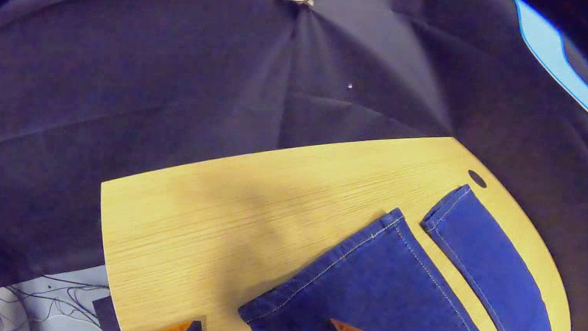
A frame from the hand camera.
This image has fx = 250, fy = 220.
[request] What's the straight distance from point [106, 226] over to point [384, 312] (centimetres)? Answer in JSON.
[reply] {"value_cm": 26.3}
[request] What's the straight distance from point [273, 253] over to point [128, 203] (centimetres)? Answer in JSON.
[reply] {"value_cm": 15.5}
[request] What's the straight distance from point [330, 191] over to point [253, 183] (centimetres)? Answer in JSON.
[reply] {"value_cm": 8.8}
[request] Which is nearer in depth, point [330, 191] or point [384, 312]? Answer in JSON.
[reply] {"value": "point [384, 312]"}
[request] Compute the depth of point [249, 281] in camera coordinates. (Unit: centimetres) Answer in JSON.
[reply] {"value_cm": 17.5}
[request] Depth comparison between point [106, 226] and point [253, 183]: which is farther? Answer in JSON.
[reply] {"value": "point [253, 183]"}
